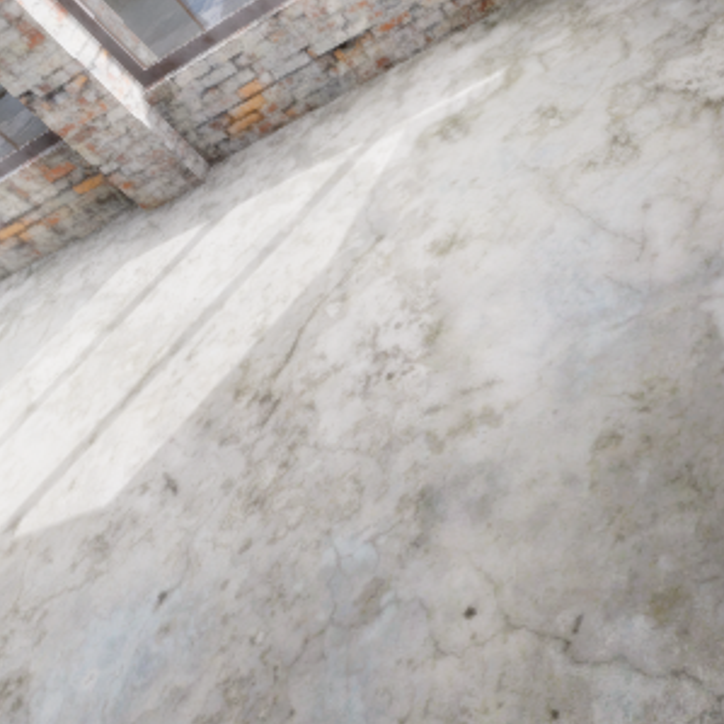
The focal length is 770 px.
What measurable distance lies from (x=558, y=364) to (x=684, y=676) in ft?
3.88

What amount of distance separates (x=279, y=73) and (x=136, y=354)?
2.14 meters

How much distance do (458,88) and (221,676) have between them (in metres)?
3.34

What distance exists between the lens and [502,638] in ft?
7.71

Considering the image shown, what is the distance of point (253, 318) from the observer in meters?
4.38

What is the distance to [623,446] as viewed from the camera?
2439 mm

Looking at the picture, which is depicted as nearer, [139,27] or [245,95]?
[245,95]

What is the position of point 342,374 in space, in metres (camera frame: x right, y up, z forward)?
(-0.06, -0.05, 3.59)

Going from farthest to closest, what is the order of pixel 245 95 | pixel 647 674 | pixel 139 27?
1. pixel 139 27
2. pixel 245 95
3. pixel 647 674

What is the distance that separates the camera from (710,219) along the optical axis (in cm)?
273

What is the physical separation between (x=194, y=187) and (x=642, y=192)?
153 inches

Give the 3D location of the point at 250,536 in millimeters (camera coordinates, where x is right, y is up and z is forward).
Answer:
(-423, -702, 3344)

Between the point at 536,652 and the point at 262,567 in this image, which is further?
the point at 262,567

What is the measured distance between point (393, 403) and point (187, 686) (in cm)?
128

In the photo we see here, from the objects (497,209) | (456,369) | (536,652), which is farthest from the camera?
(497,209)

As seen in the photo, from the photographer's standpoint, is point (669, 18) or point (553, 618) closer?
point (553, 618)

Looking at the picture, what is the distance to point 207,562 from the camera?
3418mm

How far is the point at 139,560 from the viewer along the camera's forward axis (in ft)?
12.2

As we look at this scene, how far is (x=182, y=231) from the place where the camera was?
18.7 ft

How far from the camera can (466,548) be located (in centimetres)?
262

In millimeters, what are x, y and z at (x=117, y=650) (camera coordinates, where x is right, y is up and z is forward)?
(-954, -1159, 3453)

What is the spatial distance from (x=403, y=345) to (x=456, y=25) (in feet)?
8.70

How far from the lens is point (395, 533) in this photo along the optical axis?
2.85 m
